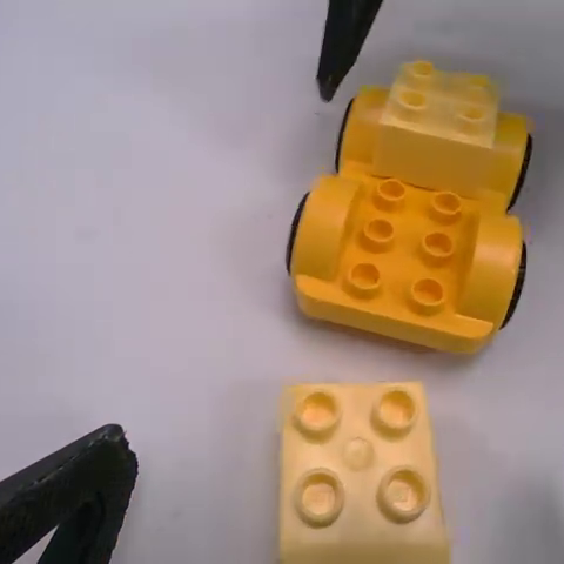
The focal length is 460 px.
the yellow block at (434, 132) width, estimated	3.7 cm
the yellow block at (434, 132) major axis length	5.5 cm
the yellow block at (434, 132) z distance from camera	12.6 cm
